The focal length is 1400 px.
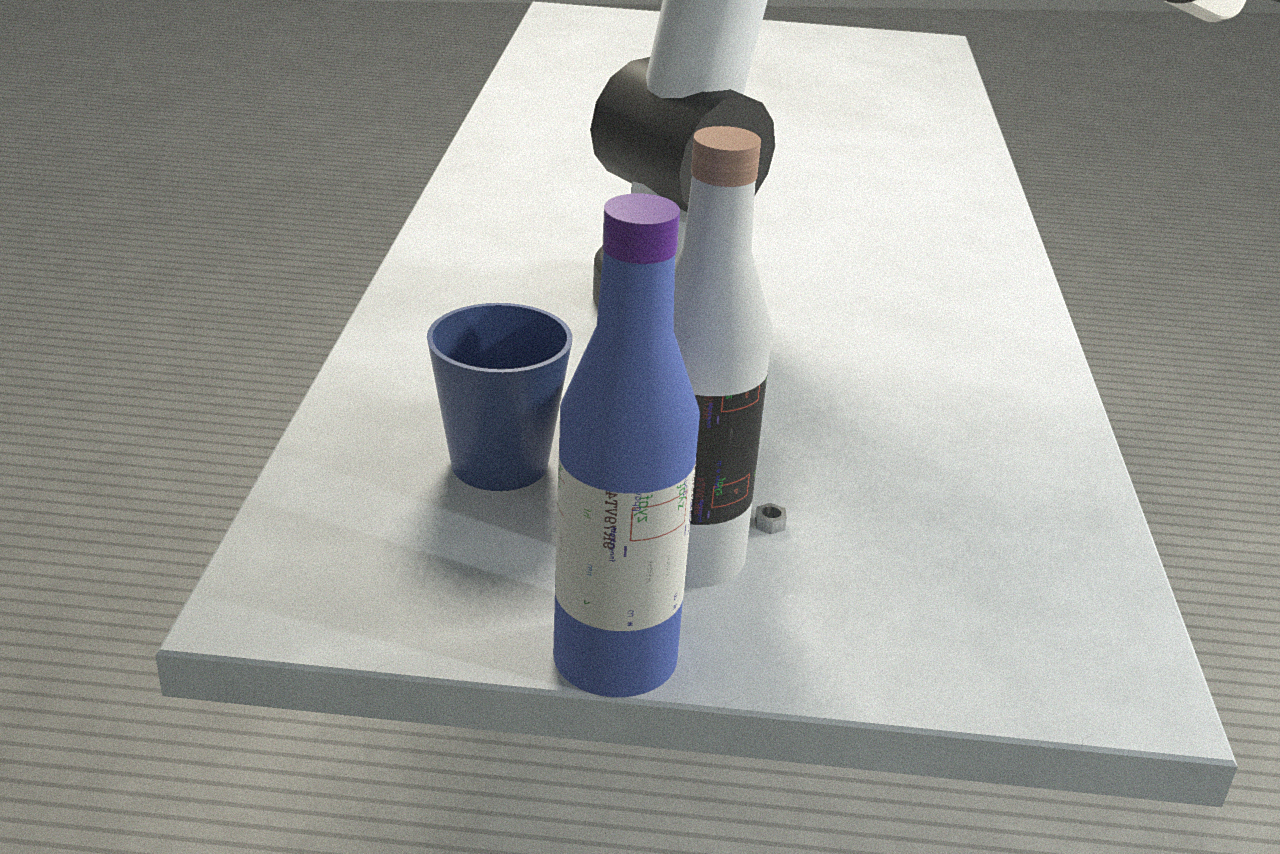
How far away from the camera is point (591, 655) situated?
0.64 meters

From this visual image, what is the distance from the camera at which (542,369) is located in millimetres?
740

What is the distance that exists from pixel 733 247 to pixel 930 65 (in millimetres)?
956

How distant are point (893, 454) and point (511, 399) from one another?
24.2 cm

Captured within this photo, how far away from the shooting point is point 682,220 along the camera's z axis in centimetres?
92.5

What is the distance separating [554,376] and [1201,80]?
3.46m

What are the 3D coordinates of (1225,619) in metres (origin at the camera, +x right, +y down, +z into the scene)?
(0.746, 0.245, 1.784)

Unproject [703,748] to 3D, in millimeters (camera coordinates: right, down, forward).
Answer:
(30, 151, 659)

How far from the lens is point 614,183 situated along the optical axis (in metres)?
1.17

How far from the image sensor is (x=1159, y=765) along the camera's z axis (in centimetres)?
63.9

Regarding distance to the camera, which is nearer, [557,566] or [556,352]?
[557,566]

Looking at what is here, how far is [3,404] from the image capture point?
2055mm

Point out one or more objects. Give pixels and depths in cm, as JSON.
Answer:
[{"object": "nut", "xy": [770, 518], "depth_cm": 76.2}, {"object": "bottle", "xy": [722, 347], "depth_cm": 64.7}]

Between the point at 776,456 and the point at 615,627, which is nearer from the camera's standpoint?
the point at 615,627

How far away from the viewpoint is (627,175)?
932mm

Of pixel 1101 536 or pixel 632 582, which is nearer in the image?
pixel 632 582

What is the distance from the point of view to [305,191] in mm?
2776

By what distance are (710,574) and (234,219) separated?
214.0cm
